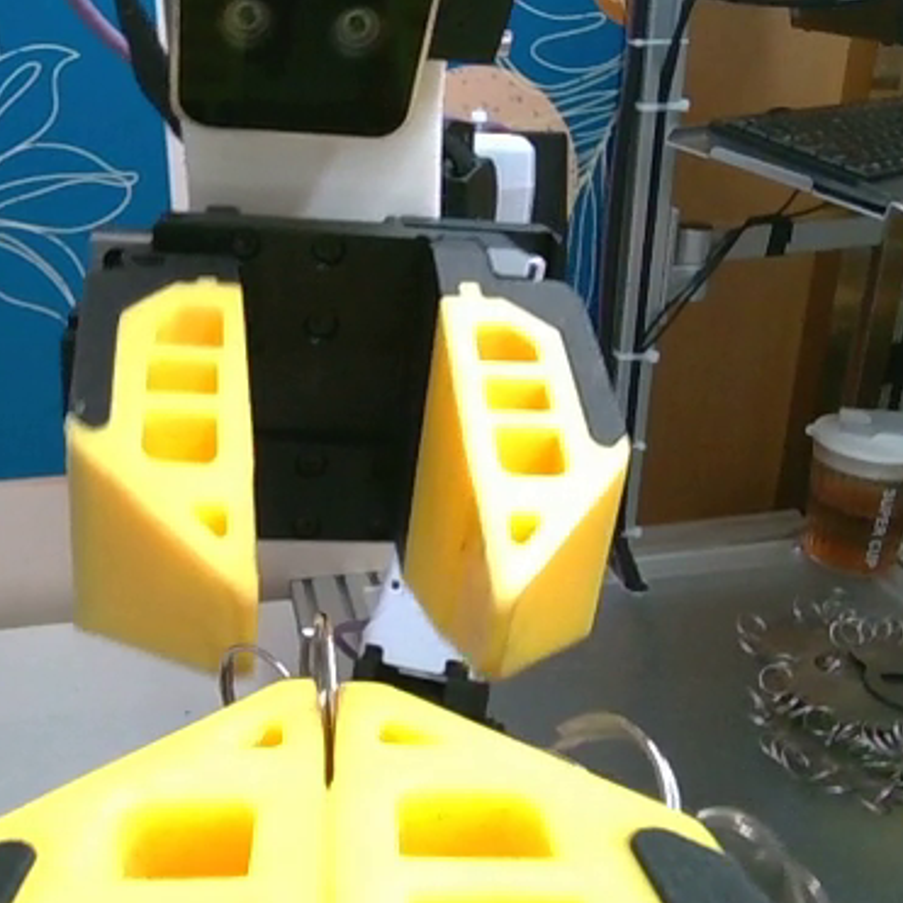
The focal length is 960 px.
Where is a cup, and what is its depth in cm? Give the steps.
Location: (870, 453)
Opposite edges: (862, 575), (873, 413)
Apparent size = √((873 − 862)² + (575 − 413)²) = 162 px
Real size ≈ 14.6 cm
Depth = focal length × real size ÷ apparent size = 960 × 14.6 ÷ 162 = 86.5 cm
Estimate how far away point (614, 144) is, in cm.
75.7
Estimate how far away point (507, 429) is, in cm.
14.4
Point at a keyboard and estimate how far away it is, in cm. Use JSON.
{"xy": [870, 142], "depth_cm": 68.4}
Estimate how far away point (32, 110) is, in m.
0.69
